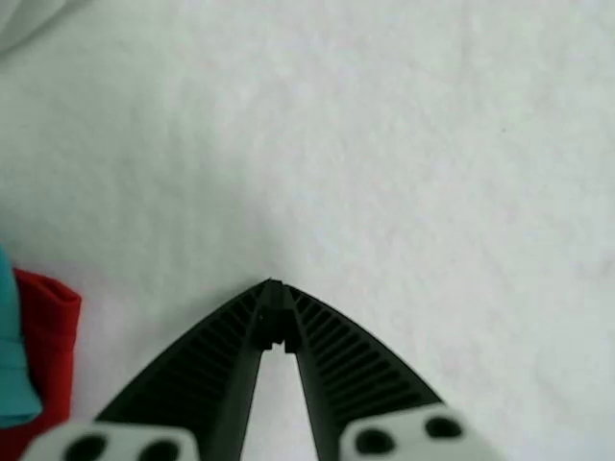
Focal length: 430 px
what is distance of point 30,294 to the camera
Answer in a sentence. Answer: Relative to the camera, point 30,294 sits at a depth of 141 mm.
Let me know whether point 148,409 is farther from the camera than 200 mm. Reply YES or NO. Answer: NO
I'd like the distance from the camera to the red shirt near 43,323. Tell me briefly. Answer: The red shirt near 43,323 sits 143 mm from the camera.
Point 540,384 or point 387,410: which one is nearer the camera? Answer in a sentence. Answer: The nearer to the camera, of point 540,384 and point 387,410, is point 387,410.
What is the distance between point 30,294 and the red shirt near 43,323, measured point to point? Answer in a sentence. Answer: As the crow flies, point 30,294 to the red shirt near 43,323 is 10 mm.
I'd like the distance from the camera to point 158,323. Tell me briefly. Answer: The depth at point 158,323 is 155 mm.
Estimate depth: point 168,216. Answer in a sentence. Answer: From the look of it, point 168,216 is 147 mm from the camera.
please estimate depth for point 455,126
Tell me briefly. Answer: Point 455,126 sits 143 mm from the camera.
